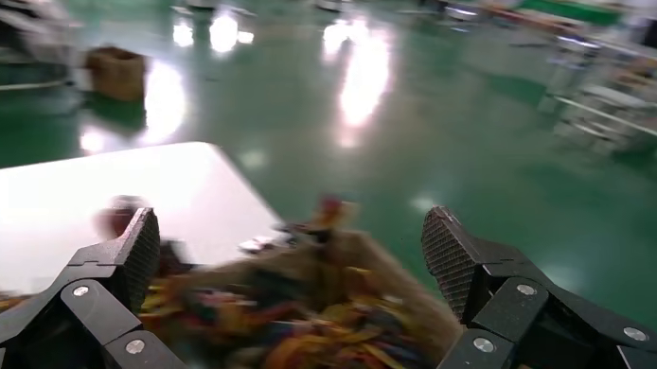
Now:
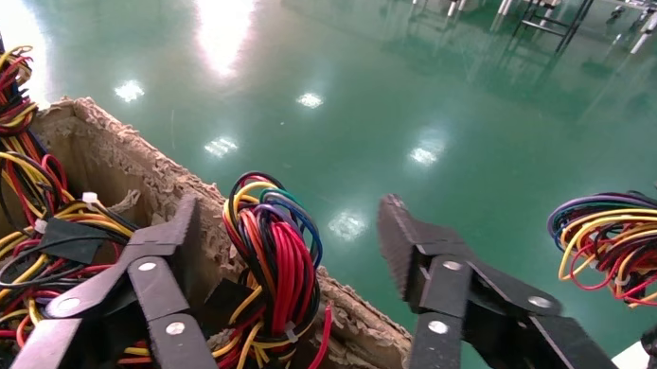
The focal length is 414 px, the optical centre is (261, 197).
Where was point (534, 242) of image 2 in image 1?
out of view
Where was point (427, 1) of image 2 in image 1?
[570, 134]
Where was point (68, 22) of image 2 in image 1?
[235, 103]
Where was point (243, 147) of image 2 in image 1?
hidden
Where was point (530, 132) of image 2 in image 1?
out of view
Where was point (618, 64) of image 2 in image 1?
out of view
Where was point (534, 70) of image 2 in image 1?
out of view
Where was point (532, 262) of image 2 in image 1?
out of view
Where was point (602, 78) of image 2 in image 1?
out of view
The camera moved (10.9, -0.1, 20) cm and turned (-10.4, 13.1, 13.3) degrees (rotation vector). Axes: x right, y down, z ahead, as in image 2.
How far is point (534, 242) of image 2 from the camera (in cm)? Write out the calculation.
Match in image 1: out of view, so can't triangulate
Estimated depth ≈ 143.9 cm
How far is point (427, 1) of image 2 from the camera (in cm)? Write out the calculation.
Match in image 1: (570, 134)
Lens distortion: small
Without the rotation = (570, 134) rotated by (10.4, -13.1, -13.3) degrees = (427, 12)
Shift in y = 12 − 1 = 11 px
Pixels from centre = 12 − 197 = -185 px
Depth = (focal length × move down − pixels from centre × move ahead) ÷ shift = (414 × (-0.1) − (-185) × 20) ÷ 11 = (-41.4 − (-3700)) ÷ 11 = 3658.6 ÷ 11 = 332.6 cm
